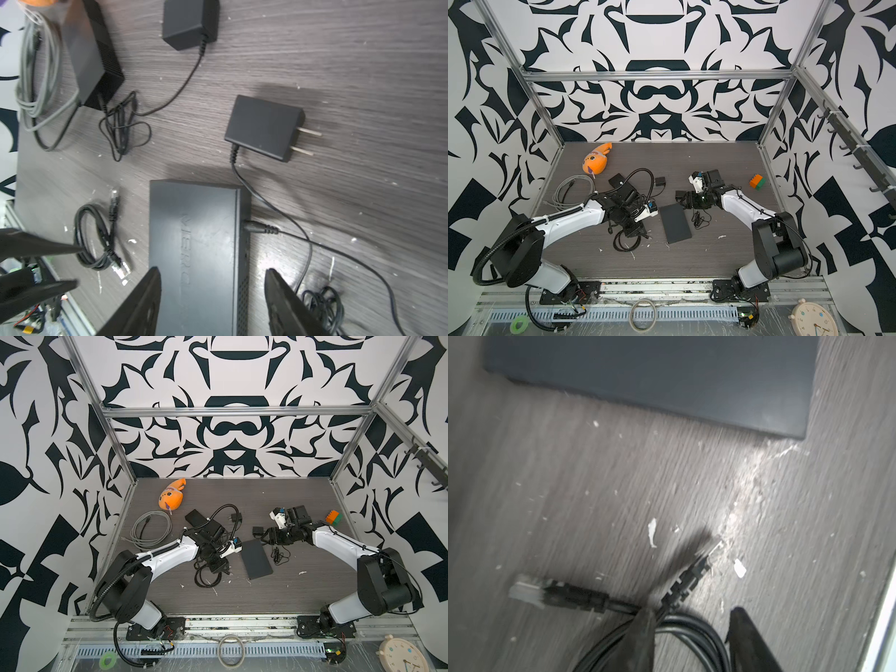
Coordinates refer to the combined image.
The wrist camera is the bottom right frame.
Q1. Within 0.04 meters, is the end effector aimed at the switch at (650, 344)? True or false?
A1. false

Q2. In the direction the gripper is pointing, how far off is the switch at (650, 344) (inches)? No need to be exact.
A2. 3 inches

